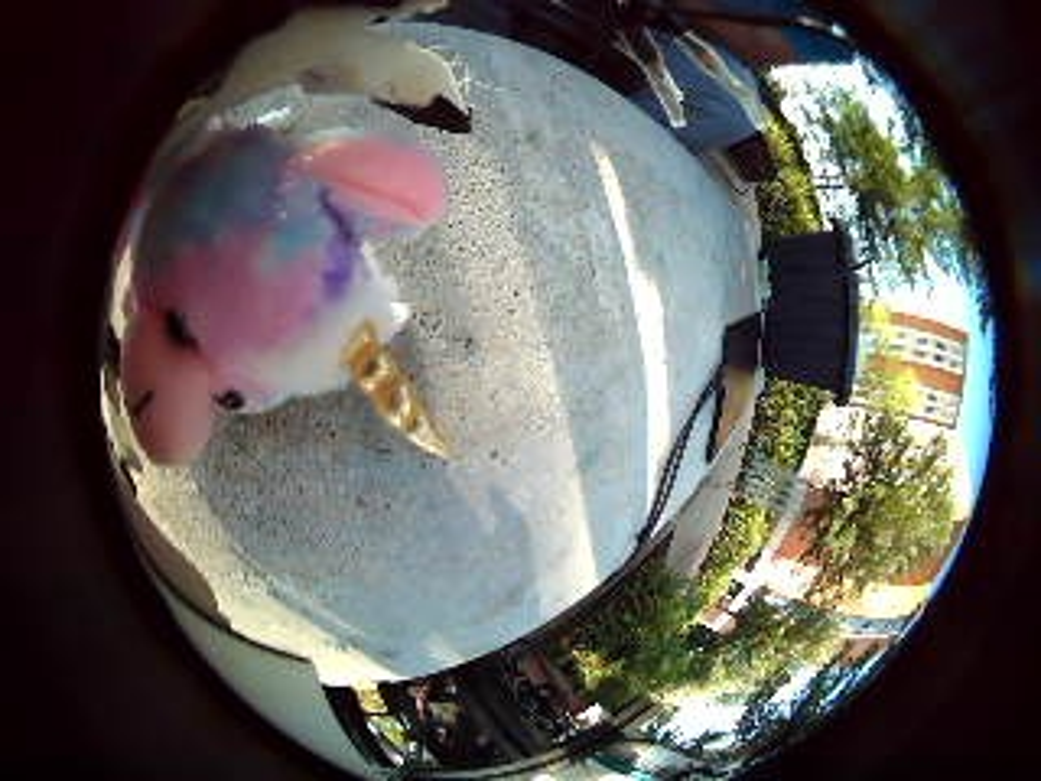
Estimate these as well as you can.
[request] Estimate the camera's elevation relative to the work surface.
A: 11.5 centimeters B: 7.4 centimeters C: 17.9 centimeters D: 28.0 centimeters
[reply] A
